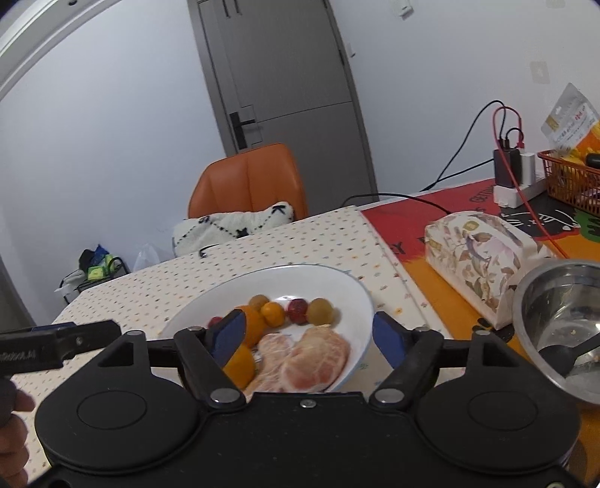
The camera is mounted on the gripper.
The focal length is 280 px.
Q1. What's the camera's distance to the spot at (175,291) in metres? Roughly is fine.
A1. The depth is 0.4 m.

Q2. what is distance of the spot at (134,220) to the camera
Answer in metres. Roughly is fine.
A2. That's 1.6 m.

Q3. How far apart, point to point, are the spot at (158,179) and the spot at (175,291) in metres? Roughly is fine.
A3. Straight line: 1.5 m.

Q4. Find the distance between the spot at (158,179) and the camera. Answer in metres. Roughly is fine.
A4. I'd say 1.6 m.

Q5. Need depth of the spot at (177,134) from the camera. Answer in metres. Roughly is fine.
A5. 1.5 m, roughly.

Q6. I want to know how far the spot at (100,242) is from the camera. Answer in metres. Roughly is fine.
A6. Roughly 1.6 m.

